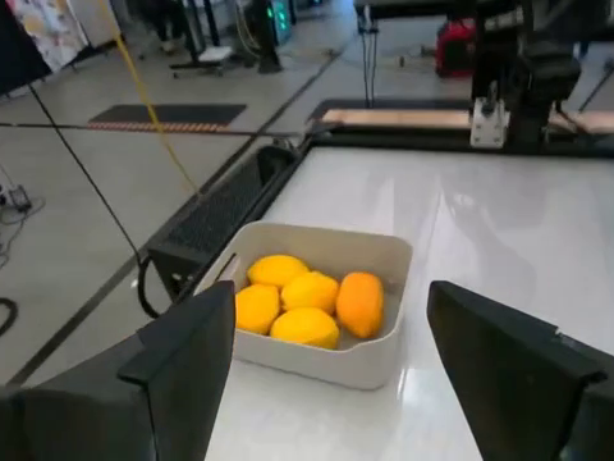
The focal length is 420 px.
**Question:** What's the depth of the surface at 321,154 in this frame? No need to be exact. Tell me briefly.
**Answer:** Roughly 76 cm.

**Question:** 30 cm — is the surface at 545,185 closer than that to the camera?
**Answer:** Nope

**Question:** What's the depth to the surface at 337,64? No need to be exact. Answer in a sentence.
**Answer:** It's roughly 391 cm from the lens.

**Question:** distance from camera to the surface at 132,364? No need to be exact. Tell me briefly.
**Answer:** Depth: 6 cm.

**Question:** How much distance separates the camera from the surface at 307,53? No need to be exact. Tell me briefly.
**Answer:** Around 436 cm.

